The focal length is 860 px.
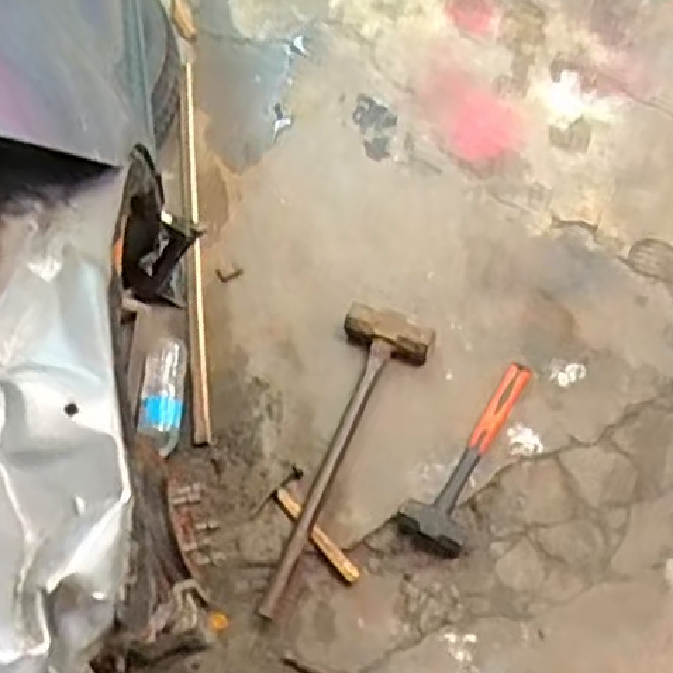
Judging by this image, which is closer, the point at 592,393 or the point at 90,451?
the point at 90,451

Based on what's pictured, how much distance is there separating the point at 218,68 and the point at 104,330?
1301 mm

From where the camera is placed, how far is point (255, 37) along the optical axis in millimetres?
1908

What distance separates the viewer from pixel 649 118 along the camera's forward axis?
1813 millimetres

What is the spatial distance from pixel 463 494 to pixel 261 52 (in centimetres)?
103.3

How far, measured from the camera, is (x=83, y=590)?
1.999 feet

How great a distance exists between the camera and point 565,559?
56.45 inches

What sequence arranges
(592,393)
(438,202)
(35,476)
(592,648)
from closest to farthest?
(35,476), (592,648), (592,393), (438,202)

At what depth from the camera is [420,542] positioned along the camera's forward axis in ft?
4.767

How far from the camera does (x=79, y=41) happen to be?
98.3 centimetres

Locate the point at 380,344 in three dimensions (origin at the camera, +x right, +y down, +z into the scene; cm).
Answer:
(8.1, 1.7, 158.8)

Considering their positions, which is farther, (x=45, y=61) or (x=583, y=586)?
(x=583, y=586)

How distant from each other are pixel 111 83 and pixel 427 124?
0.931m

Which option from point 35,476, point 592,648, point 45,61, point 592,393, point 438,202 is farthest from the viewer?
point 438,202

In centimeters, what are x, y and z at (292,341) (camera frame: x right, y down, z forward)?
(-8.4, 1.3, 165.0)

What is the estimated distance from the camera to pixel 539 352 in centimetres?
160.1

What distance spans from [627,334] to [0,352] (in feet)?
4.091

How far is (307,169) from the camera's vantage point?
1769 millimetres

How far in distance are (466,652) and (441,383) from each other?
19.15 inches

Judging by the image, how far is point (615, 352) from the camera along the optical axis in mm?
1596

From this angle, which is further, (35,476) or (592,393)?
(592,393)

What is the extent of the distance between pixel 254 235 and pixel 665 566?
959mm

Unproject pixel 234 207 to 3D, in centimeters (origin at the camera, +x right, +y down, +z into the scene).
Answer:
(-19.7, -24.4, 170.7)
